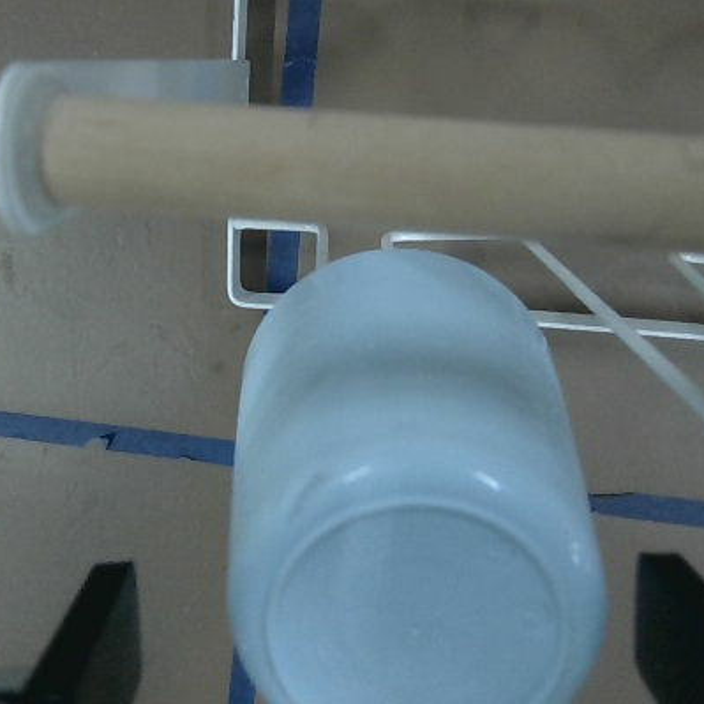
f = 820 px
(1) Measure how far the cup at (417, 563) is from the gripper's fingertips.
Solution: 4.6 cm
